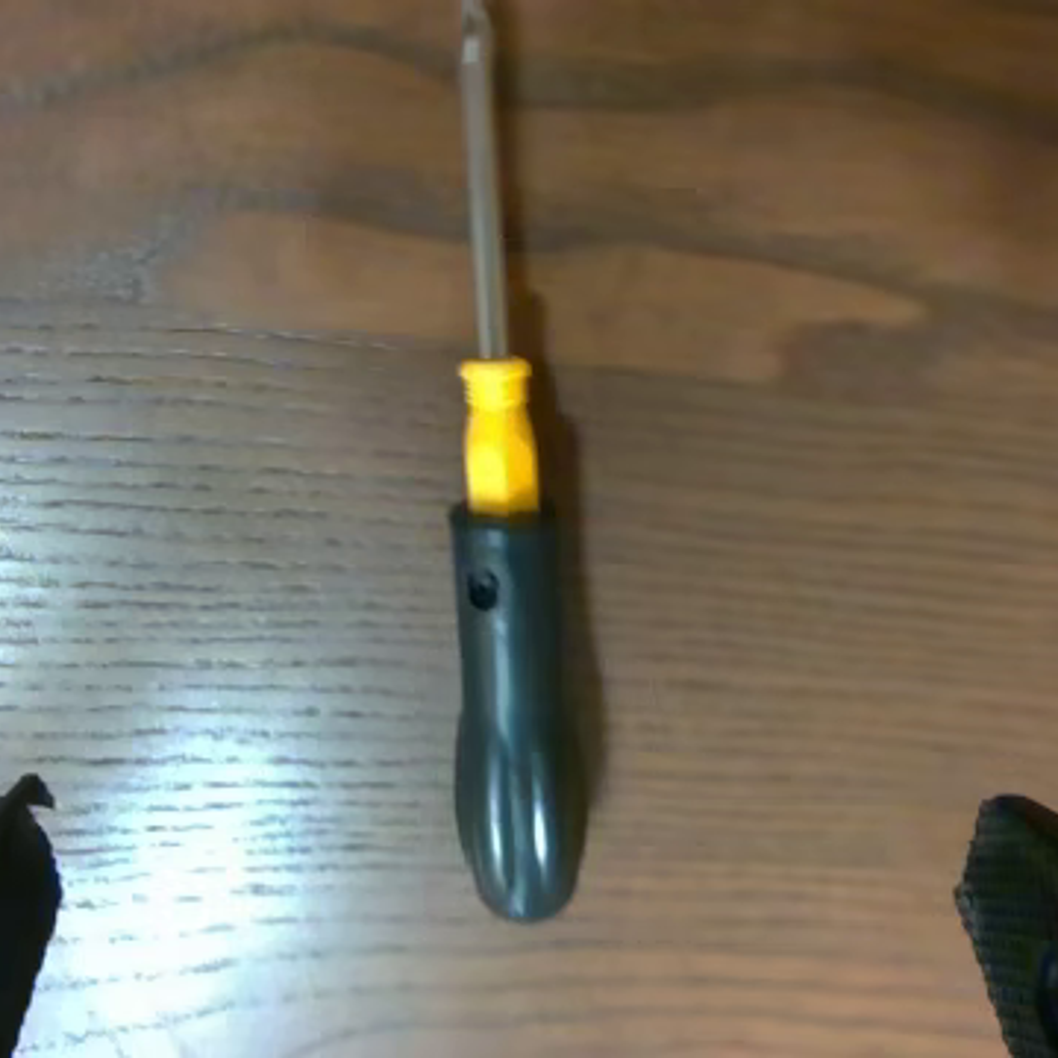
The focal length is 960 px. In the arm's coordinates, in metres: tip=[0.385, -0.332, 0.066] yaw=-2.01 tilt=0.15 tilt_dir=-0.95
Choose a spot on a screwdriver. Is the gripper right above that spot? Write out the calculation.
Screwdriver: pixel (518, 780)
Where the gripper would land: (474, 635)
Gap right in the image: about 0.007 m
Gap up in the image: about -0.027 m
Image right, in the arm's axes = (cos(yaw), sin(yaw)) = (cos(-2.01), sin(-2.01)) = (-0.425, -0.905)
Image up, in the arm's axes = (-sin(yaw), cos(yaw)) = (0.905, -0.425)
Move = gap right * image right + gap up * image up = 0.007 * (-0.425, -0.905) + (-0.027) * (0.905, -0.425) = (-0.027, 0.005) m
New position = tip + move = (0.385, -0.332) + (-0.027, 0.005) = (0.358, -0.327) m
Distance to move = sqrt((-0.027)^2 + 0.005^2) = 0.027 m
Lined up (within 0.02 m)? 0.027 >= 0.02, so no
